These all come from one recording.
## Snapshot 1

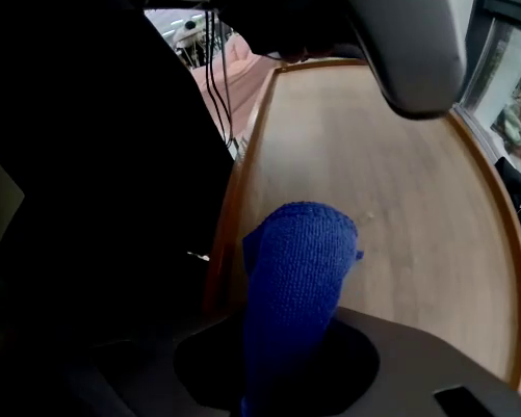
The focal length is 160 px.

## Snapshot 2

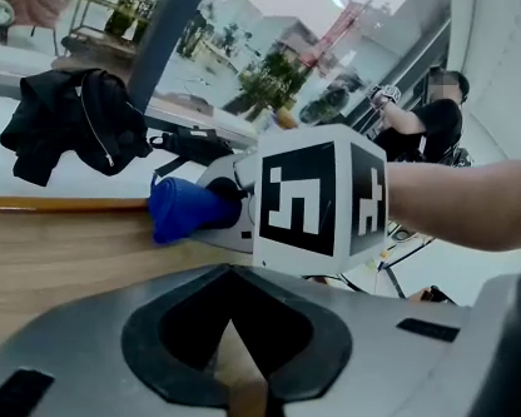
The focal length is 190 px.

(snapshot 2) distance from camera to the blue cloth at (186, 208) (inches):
6.3
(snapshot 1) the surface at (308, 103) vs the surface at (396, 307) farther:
surface at (308, 103)
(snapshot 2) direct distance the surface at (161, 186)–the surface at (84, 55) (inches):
26.6
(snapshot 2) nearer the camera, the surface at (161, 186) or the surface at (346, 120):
surface at (161, 186)
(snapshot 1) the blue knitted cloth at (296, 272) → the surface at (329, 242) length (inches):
0.7
